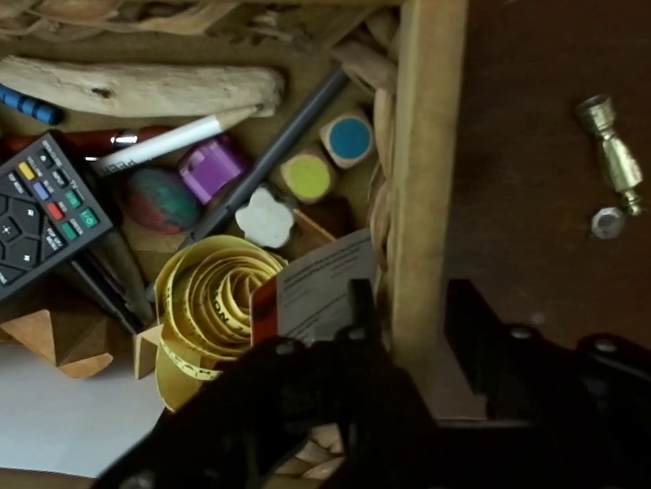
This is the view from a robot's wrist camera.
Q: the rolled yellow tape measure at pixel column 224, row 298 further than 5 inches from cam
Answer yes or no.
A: Yes.
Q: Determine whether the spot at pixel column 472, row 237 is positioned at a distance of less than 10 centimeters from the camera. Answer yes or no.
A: No.
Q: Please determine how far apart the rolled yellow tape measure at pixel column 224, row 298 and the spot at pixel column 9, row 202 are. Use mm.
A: It's about 97 millimeters.
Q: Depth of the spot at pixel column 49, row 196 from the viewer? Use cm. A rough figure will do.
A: About 20 centimeters from the camera.
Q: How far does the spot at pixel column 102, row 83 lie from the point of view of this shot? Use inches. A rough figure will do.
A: 8 inches.
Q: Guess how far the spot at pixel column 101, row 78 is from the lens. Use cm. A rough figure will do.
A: The depth is 19 centimeters.
